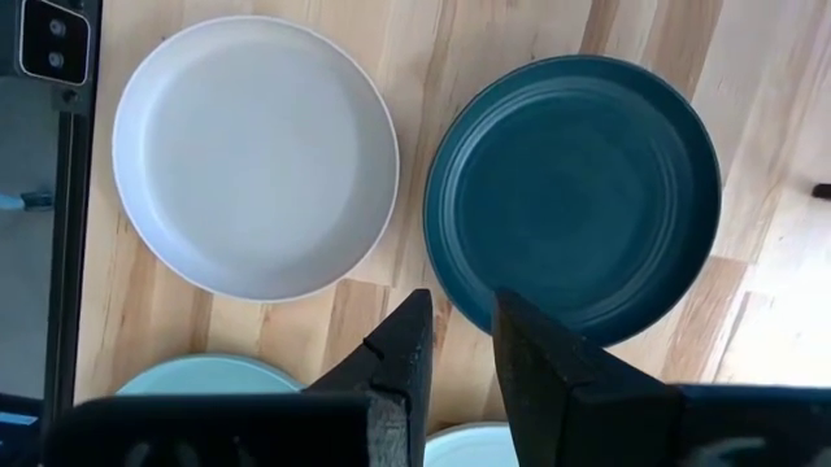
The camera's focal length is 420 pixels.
Question: To reach the off-white plate at (253,156), which way would the charcoal plate at (571,195) need to slide across the image, right or left?
Answer: Left.

Question: Is the off-white plate at (253,156) less than 0.3 m wide from edge to edge? Write 1 for yes and 0 for no.
Answer: 1

